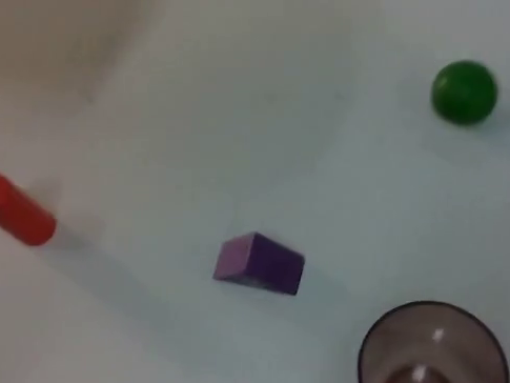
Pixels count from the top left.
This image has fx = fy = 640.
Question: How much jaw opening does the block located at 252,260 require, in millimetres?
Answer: 33 millimetres

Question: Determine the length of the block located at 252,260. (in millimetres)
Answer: 57 millimetres

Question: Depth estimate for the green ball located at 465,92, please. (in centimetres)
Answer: 43.1 centimetres

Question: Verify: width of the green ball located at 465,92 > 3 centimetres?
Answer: yes

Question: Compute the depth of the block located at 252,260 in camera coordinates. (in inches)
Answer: 15.8 inches

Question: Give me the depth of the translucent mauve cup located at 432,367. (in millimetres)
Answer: 389 millimetres

